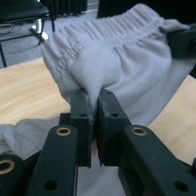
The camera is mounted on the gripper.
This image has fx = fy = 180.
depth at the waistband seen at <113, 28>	16.4 centimeters
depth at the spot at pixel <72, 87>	11.3 centimeters
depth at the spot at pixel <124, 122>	7.8 centimeters
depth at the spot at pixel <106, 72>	11.9 centimeters
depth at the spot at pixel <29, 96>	35.4 centimeters
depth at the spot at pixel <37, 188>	4.6 centimeters
